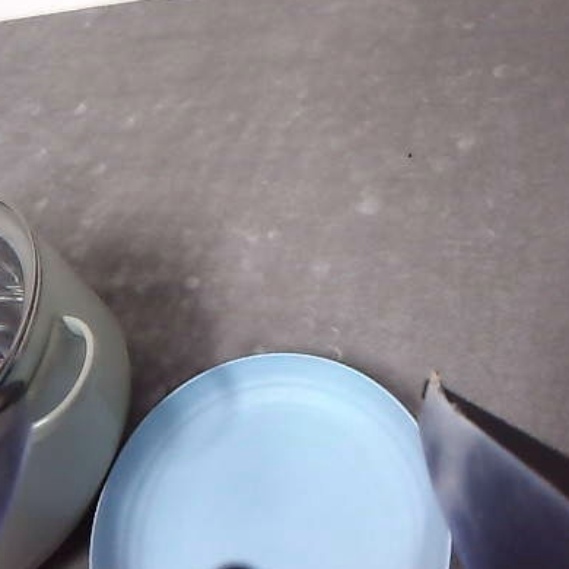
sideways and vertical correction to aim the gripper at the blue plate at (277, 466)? right 31 mm and down 177 mm
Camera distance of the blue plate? approx. 390 mm
